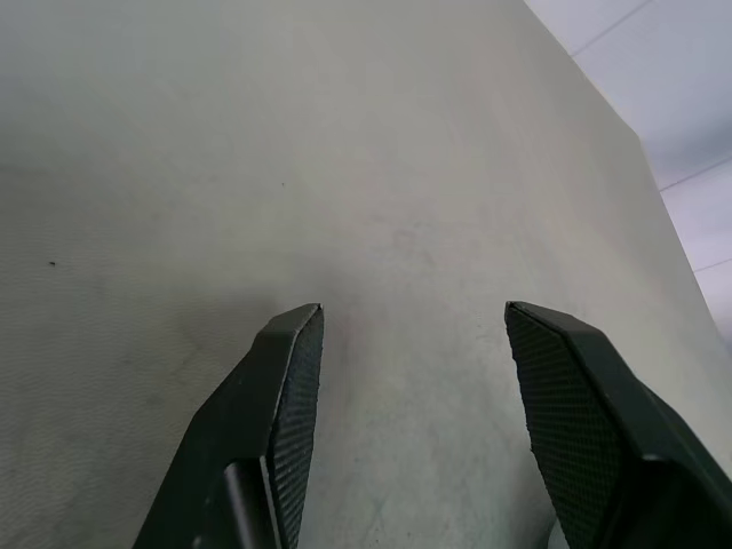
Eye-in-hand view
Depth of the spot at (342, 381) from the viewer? I'd estimate 0.119 m.
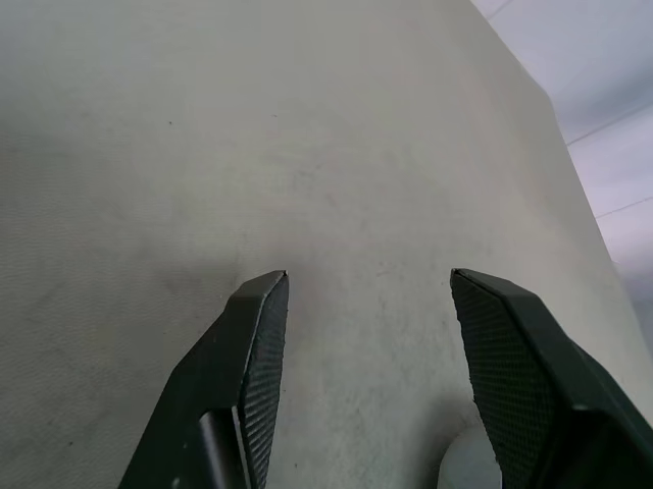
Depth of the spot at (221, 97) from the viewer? I'd estimate 0.138 m.
